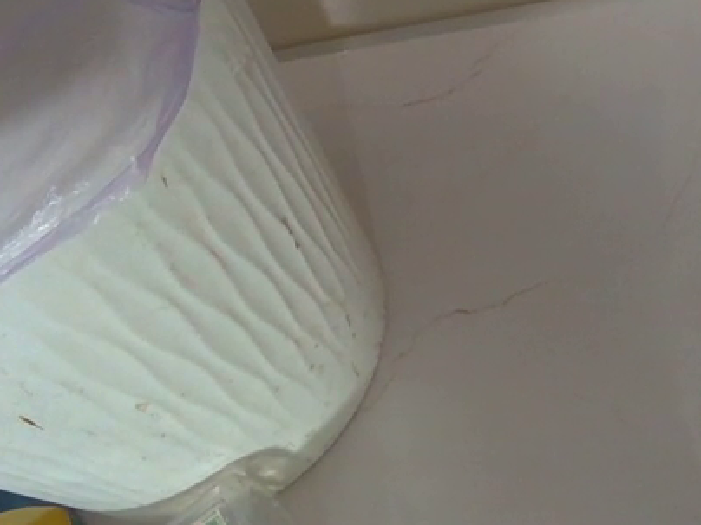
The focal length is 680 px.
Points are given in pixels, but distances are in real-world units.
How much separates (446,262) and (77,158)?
24.5cm

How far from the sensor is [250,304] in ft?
0.843

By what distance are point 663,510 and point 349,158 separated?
289 millimetres

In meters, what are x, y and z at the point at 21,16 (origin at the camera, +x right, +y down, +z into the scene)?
(-0.068, -0.051, 0.149)

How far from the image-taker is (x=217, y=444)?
0.287 meters

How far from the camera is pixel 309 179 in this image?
0.943ft

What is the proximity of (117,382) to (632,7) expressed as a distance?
1.300 feet

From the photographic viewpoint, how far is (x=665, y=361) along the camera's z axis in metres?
0.305

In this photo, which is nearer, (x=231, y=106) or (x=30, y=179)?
(x=30, y=179)

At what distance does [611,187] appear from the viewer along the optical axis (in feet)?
1.212

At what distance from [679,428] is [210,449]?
0.203 m

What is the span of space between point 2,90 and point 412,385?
0.801ft

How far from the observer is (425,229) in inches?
15.86

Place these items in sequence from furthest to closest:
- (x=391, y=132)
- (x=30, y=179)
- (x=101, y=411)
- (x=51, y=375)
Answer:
(x=391, y=132) → (x=101, y=411) → (x=51, y=375) → (x=30, y=179)

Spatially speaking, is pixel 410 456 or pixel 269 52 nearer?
pixel 269 52

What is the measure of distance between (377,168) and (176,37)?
263 millimetres

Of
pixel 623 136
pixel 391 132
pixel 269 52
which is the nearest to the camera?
pixel 269 52

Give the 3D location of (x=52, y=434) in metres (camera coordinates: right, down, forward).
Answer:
(-0.101, 0.058, 0.235)

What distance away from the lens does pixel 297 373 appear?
297 millimetres

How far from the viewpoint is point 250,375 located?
10.83 inches

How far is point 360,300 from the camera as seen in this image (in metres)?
0.336

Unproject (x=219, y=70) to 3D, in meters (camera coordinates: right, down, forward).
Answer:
(-0.041, -0.060, 0.222)

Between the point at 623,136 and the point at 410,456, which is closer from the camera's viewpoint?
the point at 410,456
